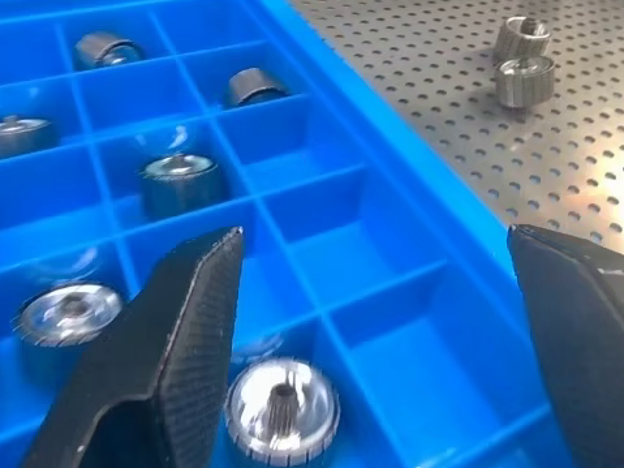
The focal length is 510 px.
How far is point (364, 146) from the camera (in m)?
0.206
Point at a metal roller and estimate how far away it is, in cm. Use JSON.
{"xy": [523, 78], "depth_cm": 31.6}
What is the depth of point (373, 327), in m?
0.179
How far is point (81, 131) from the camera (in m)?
0.254
